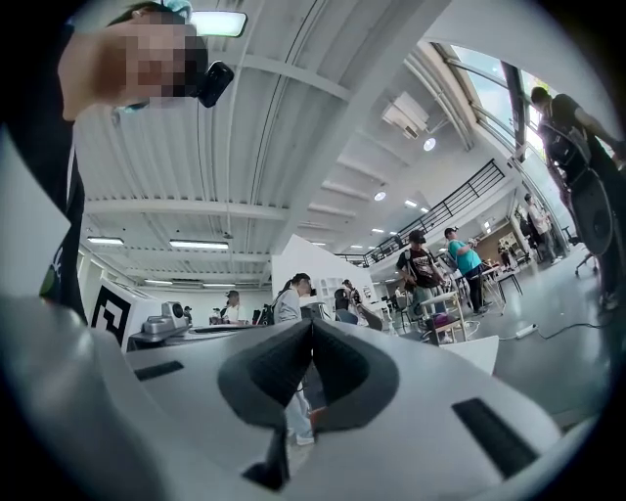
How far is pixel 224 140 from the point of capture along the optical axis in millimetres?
1260

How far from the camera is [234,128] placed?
118.4cm

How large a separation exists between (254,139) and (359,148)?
15.787 ft

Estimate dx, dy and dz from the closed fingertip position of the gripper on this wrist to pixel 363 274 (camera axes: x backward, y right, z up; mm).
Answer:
(-5471, 2032, -1005)

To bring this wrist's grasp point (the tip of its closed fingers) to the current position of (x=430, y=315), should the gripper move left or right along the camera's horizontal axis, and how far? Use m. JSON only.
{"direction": "right", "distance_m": 1.224}

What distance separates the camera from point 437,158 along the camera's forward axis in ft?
13.927

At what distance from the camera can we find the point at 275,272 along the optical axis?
3598 mm

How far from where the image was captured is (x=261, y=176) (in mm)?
1826

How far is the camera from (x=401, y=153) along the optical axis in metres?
4.829

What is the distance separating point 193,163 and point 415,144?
6934 mm

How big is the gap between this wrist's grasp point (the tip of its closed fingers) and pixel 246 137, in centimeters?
187.3

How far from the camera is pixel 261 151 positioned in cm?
149.7

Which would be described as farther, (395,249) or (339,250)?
(339,250)

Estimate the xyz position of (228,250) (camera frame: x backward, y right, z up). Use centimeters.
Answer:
(-339.3, -208.2, -5.9)

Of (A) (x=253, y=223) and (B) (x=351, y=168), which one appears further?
(B) (x=351, y=168)

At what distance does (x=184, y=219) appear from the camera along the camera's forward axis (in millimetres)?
2130

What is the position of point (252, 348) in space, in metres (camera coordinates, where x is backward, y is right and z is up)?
(-0.065, -0.031, -0.053)

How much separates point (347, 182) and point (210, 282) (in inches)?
265.48

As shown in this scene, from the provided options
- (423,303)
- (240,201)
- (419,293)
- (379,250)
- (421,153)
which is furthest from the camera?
(379,250)

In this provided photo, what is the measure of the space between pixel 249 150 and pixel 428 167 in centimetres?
674.1

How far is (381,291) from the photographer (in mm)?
7575

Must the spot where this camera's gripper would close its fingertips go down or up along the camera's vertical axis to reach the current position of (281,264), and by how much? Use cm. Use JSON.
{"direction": "down", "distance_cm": 39.8}

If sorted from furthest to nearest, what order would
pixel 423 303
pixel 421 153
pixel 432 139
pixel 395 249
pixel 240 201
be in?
pixel 395 249, pixel 421 153, pixel 432 139, pixel 240 201, pixel 423 303

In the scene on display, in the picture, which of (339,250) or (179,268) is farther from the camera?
(339,250)

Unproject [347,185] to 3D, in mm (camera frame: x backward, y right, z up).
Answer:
(-6406, 1650, 2872)

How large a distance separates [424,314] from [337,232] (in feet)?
25.732

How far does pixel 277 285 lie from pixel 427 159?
289.02 inches
